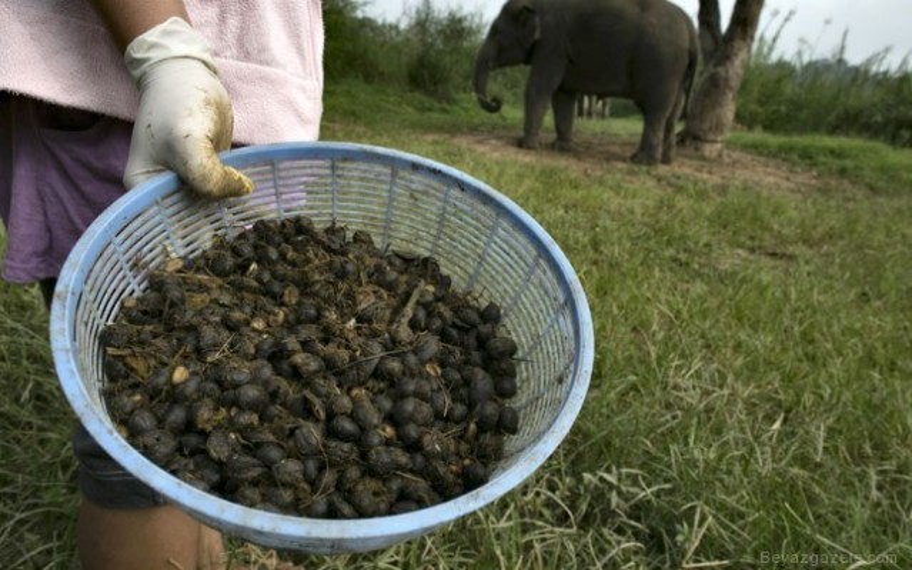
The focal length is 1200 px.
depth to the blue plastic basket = 108 cm
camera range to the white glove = 98 cm
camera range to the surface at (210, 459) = 96 cm
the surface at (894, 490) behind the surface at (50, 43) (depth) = 20 cm
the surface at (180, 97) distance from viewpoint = 99 cm
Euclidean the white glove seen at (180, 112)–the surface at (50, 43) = 13 cm
